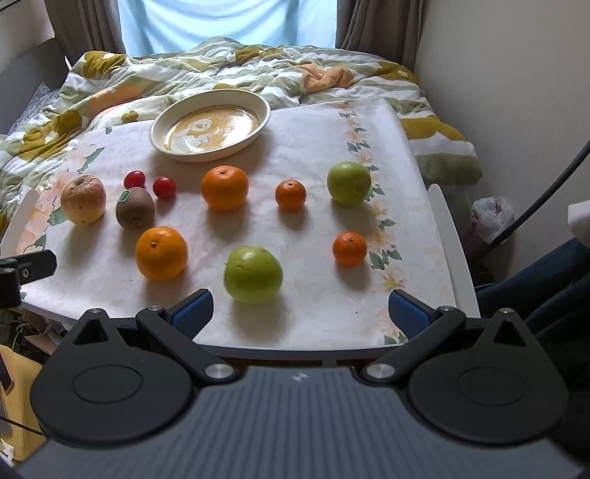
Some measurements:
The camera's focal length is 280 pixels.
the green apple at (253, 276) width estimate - 52 mm
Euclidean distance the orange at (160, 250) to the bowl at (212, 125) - 265 mm
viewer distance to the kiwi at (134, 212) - 280 mm
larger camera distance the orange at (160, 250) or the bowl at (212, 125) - the bowl
